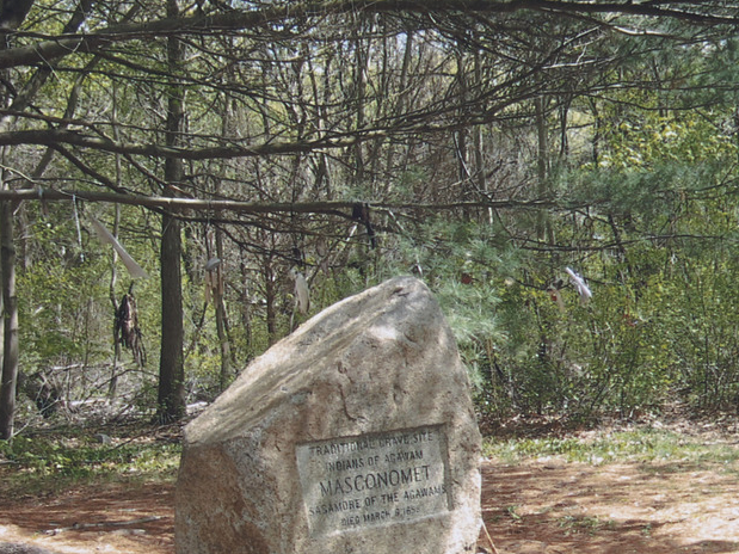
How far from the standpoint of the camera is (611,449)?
8.18 meters

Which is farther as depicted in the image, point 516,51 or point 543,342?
point 543,342

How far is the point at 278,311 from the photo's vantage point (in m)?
10.9

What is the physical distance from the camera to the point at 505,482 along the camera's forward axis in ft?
23.3

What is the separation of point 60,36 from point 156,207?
135 cm

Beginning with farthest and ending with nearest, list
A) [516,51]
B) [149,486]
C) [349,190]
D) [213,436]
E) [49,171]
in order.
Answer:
[49,171] → [149,486] → [349,190] → [516,51] → [213,436]

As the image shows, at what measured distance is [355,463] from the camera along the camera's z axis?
3.54 m

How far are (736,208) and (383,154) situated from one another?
334 centimetres

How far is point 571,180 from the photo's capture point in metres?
5.80

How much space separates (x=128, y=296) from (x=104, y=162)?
157 cm

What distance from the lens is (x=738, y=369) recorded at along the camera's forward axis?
922cm

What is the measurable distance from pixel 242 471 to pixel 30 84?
6.60 metres

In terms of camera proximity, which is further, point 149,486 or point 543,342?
point 543,342

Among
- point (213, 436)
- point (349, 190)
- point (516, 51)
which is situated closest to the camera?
point (213, 436)

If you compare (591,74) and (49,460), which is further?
(49,460)

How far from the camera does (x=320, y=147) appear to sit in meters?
5.30

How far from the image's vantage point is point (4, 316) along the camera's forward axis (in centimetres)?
960

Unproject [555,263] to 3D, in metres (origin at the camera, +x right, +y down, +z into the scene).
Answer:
(1.13, -0.08, 5.98)

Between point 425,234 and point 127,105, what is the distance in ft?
14.1

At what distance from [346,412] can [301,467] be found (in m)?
0.26

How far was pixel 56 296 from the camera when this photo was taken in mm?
11194

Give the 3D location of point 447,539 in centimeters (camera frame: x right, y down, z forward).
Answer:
(30, 102, 378)

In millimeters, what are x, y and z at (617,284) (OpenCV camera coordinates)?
(2373, 77, 9389)
